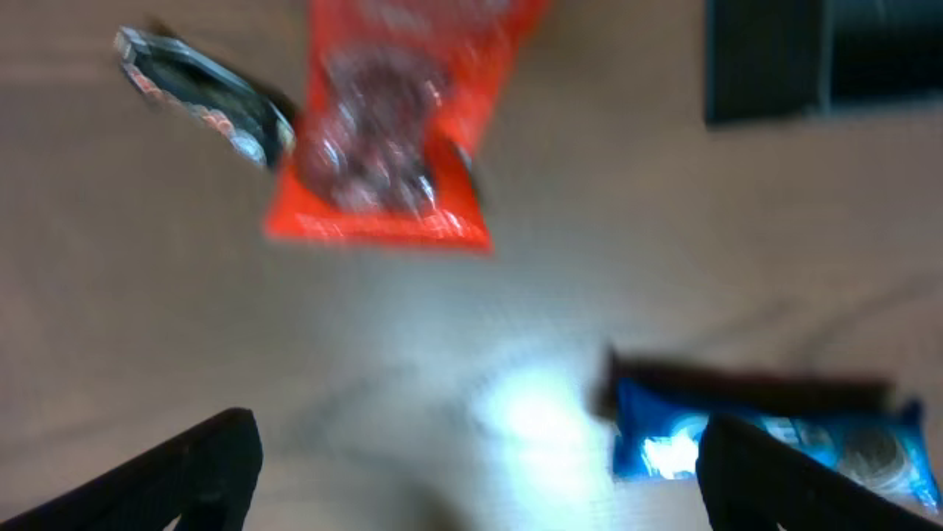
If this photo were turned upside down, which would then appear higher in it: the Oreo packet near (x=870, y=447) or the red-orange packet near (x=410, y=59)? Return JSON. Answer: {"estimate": "the Oreo packet"}
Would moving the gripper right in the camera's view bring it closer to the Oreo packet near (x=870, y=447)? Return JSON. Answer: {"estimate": "yes"}
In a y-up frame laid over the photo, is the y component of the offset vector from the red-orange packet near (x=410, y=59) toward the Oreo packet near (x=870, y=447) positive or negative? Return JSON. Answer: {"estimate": "negative"}
